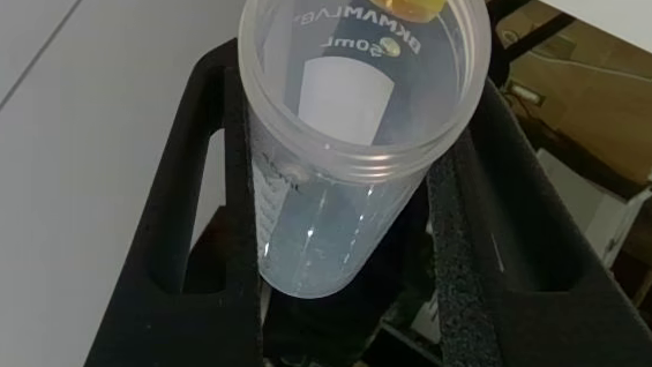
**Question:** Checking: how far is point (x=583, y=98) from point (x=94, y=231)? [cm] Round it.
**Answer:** 212 cm

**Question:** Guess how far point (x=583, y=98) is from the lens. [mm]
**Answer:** 2406 mm

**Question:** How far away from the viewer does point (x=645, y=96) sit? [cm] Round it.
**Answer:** 217 cm

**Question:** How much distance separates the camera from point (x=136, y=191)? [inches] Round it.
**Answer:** 23 in

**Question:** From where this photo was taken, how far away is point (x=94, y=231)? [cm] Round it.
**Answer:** 56 cm

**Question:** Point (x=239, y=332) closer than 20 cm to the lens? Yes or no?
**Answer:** Yes

